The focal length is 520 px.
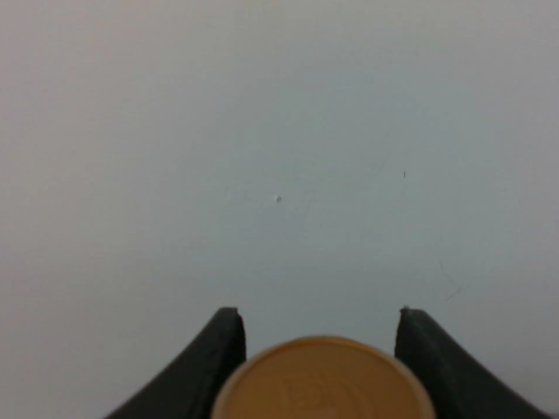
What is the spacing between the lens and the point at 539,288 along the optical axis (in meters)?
0.27

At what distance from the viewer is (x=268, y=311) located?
0.903ft

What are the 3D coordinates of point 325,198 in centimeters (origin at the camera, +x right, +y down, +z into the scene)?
(2.2, -0.5, 25.3)

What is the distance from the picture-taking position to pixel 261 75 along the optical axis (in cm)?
23.2

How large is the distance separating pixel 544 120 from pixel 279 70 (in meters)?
0.12

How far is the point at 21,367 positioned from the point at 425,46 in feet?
0.84

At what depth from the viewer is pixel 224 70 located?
0.760 ft

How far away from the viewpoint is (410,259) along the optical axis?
0.875ft

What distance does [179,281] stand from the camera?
267mm

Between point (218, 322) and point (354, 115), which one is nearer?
point (218, 322)

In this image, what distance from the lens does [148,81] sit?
0.23 m

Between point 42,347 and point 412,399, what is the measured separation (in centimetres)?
24.9

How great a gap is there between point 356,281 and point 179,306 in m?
0.09

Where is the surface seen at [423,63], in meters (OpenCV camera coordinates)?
(0.064, -0.065, 0.231)

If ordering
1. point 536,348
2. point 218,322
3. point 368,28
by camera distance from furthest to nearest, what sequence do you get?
1. point 536,348
2. point 368,28
3. point 218,322

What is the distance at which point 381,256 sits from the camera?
0.871 ft

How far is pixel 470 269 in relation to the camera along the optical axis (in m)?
0.27

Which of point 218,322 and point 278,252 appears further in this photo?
point 278,252

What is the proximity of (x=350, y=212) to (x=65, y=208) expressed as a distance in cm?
13.4

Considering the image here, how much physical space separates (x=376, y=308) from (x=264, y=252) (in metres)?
0.07

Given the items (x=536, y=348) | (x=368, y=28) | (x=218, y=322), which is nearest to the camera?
(x=218, y=322)

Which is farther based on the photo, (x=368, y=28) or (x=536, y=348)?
(x=536, y=348)

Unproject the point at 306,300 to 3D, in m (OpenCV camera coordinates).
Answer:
(0.014, 0.048, 0.273)
